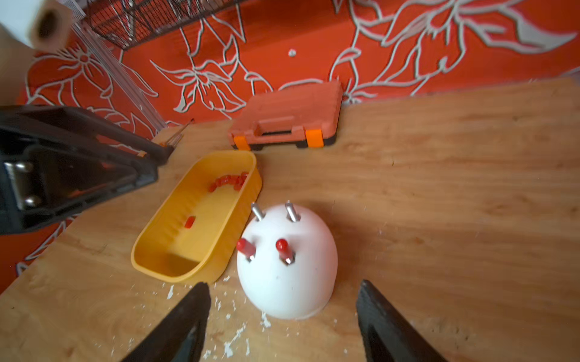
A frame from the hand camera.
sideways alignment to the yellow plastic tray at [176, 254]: 0.21 metres left
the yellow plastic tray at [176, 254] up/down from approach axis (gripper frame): 0.21 metres down
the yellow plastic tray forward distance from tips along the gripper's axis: 0.22 metres
